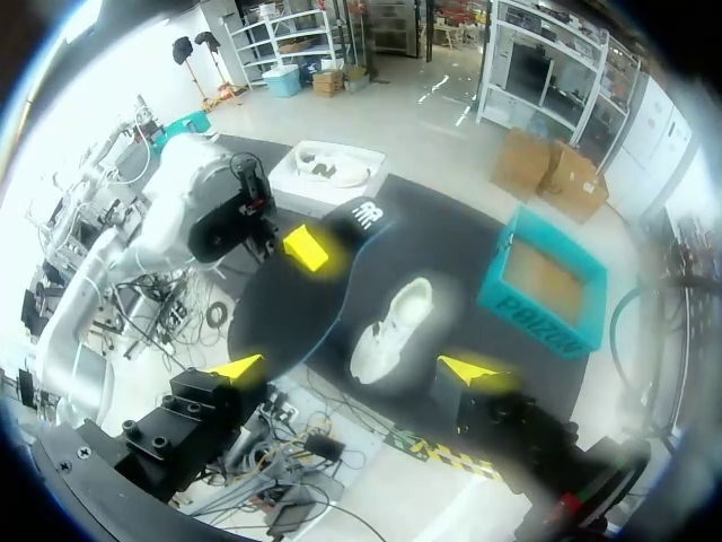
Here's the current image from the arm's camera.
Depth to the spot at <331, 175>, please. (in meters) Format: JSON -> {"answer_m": 0.815}
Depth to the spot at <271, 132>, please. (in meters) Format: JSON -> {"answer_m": 2.461}
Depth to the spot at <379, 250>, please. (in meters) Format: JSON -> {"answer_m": 0.714}
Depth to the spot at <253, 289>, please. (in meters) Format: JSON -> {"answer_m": 0.196}
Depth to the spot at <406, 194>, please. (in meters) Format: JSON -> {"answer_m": 0.793}
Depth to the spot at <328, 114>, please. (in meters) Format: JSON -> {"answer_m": 2.472}
